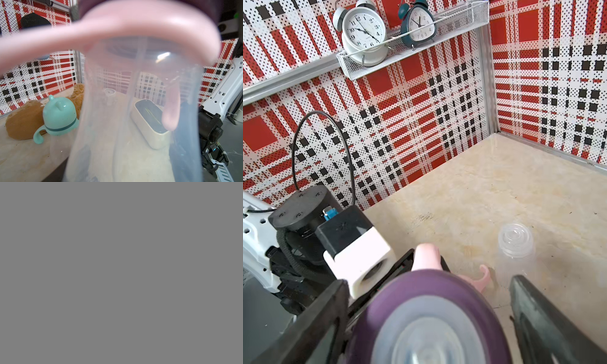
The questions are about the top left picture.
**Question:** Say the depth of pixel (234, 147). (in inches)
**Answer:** around 14.6in

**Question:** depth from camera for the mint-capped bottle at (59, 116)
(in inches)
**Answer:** around 9.4in

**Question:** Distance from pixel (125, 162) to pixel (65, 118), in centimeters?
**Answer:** around 23.1cm

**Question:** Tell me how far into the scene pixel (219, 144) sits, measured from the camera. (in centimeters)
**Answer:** around 36.1cm

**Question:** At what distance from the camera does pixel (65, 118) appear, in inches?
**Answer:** around 9.8in

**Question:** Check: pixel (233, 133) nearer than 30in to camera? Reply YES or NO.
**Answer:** YES

